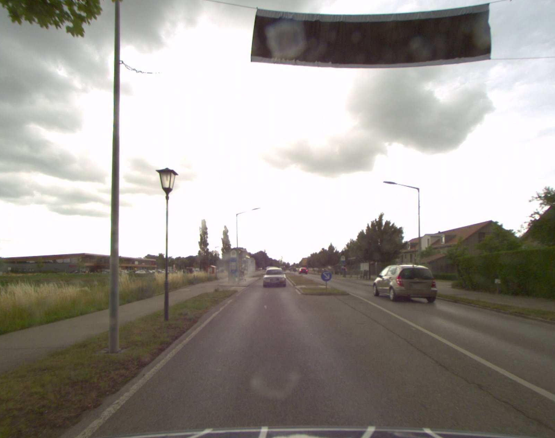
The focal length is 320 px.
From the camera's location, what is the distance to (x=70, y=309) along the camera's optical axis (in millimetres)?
10832

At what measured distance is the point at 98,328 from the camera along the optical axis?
334 inches

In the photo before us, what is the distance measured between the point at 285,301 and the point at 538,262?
10.2m

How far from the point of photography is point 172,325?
8.19m

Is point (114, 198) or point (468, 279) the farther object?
point (468, 279)

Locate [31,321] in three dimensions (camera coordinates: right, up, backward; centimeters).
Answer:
(-757, -313, -900)

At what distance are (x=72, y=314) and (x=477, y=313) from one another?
46.5 ft

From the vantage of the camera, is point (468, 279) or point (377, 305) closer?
point (377, 305)

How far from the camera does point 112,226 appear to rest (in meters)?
5.59

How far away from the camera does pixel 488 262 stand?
53.0 feet

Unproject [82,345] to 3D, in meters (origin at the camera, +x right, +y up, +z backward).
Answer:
(-4.35, -2.78, -6.47)

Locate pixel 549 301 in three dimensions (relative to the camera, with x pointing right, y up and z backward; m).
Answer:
(10.86, -3.35, -12.79)

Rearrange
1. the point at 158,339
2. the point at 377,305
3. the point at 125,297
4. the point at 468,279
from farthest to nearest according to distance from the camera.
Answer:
the point at 468,279 > the point at 125,297 > the point at 377,305 > the point at 158,339

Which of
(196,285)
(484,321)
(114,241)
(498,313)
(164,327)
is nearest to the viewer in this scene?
(114,241)

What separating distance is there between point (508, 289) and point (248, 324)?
13.0m

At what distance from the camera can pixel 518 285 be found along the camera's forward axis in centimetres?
1428

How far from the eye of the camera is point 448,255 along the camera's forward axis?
39122 mm

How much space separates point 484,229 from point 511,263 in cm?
5329

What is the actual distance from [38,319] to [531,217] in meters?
26.8

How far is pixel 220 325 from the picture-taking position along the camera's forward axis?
8525 millimetres

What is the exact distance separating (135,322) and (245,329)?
365 cm

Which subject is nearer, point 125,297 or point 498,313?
point 498,313

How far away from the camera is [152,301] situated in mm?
15987
